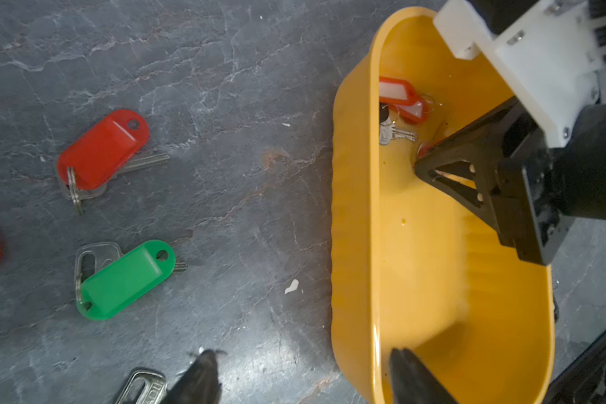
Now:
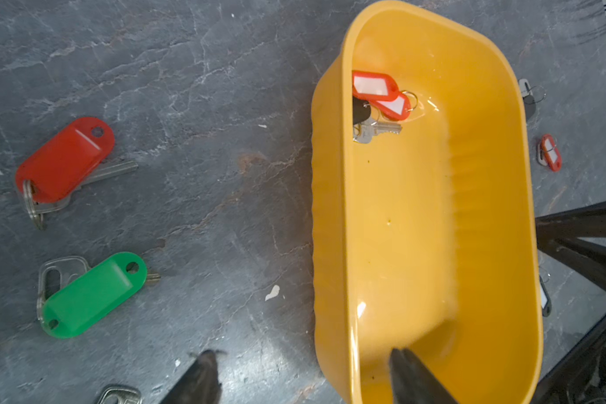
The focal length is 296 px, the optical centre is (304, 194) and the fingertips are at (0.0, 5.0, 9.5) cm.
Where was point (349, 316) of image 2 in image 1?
[372, 310]
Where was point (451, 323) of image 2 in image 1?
[462, 324]
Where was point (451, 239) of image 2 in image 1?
[462, 242]
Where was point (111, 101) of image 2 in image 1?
[146, 95]
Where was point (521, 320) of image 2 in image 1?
[532, 323]
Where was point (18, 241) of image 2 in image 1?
[57, 225]
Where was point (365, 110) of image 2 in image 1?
[384, 113]
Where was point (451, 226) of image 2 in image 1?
[462, 229]
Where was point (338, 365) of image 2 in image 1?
[357, 358]
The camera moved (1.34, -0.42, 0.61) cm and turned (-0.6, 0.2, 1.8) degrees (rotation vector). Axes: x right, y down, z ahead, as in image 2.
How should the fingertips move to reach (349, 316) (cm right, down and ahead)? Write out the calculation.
Same point in image 1: (372, 310)
Lens distortion: small
Without the rotation = (372, 310) rotated by (0.6, -0.2, -1.8) degrees = (374, 304)
Parallax in x = 374 - 349 = 25 px
Pixels from centre = 374 - 304 = 70 px
Depth = (focal length * move right - pixels from centre * move ahead) / parallax = (296 * 1.34 - 70 * 0.61) / 25 = (396.64 - 42.7) / 25 = 353.94 / 25 = 14.2 cm
Right of the camera ≈ 2.1 cm
Down from the camera ≈ 5.5 cm
From the fingertips = (right, down, depth) - fingertips = (2.1, 5.5, 14.2) - (0.0, 5.0, 9.5) = (2.1, 0.5, 4.7) cm
Between the fingers? no
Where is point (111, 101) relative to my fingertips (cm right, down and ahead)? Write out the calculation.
Same point in image 1: (146, 95)
Lens distortion: small
Without the rotation = (146, 95) rotated by (0.6, -0.2, -1.8) degrees = (141, 96)
Parallax in x = 141 - 111 = 30 px
Pixels from centre = 141 - 304 = -163 px
Depth = (focal length * move right - pixels from centre * move ahead) / parallax = (296 * 1.34 - (-163) * 0.61) / 30 = (396.64 - (-99.43)) / 30 = 496.07 / 30 = 16.5 cm
Right of the camera ≈ -10.8 cm
Down from the camera ≈ -4.9 cm
From the fingertips = (right, down, depth) - fingertips = (-10.8, -4.9, 16.5) - (0.0, 5.0, 9.5) = (-10.8, -9.9, 7.0) cm
Between the fingers? no
